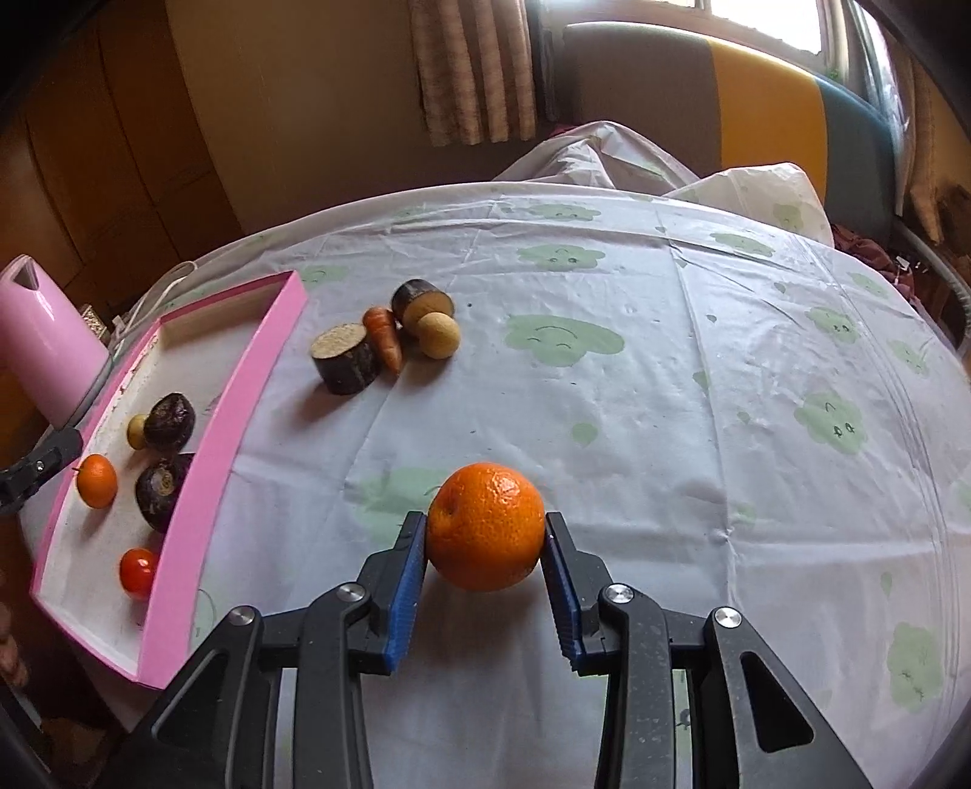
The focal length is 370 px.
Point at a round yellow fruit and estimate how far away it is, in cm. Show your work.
Pixel: (440, 335)
Endpoints: (438, 312), (438, 358)
Size in pixels = 358 - 312 = 46 px
Physical size ≈ 2.6 cm
Depth = focal length · physical size / size in pixels = 370 · 2.6 / 46 = 20.9 cm
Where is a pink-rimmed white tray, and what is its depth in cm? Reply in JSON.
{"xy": [213, 352], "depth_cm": 25.1}
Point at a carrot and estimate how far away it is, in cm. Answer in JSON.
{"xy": [379, 318], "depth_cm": 21.2}
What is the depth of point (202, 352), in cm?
25.5
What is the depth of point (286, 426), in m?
0.191
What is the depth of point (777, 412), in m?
0.154
